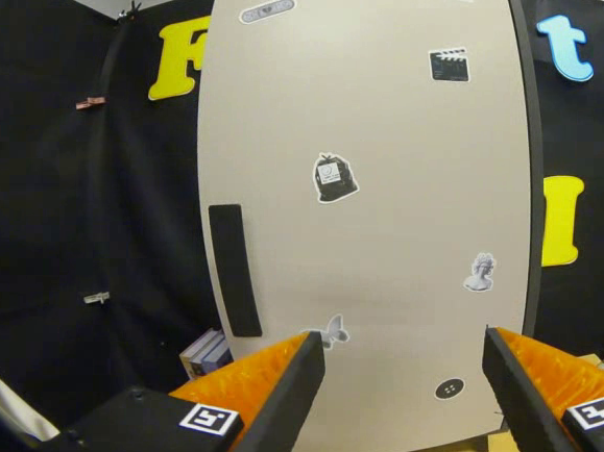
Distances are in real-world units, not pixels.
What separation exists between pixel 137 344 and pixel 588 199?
4.907 ft

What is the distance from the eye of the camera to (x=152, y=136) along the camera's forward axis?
0.89 metres

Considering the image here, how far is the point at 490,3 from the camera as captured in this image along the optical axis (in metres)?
0.26

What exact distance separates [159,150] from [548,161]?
3.503 ft

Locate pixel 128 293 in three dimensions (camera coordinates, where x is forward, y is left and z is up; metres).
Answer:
(0.978, 0.570, -0.249)

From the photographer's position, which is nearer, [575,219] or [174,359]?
[575,219]

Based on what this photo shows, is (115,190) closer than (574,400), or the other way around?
(574,400)

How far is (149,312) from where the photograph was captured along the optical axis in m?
0.98

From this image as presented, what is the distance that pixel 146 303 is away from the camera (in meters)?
0.98

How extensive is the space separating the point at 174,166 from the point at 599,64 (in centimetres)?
128.6

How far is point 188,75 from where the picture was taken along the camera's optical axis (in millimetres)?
845

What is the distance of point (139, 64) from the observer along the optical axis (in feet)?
2.87

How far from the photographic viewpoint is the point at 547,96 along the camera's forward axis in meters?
0.67

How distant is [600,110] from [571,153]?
197 millimetres

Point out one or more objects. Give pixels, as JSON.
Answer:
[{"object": "dark upright handle", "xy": [234, 270]}, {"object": "shoe cabinet", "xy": [367, 204]}]

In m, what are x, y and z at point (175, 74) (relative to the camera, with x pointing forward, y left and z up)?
(0.852, 0.397, 0.471)

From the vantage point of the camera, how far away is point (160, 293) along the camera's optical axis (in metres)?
0.97

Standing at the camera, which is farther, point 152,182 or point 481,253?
point 152,182
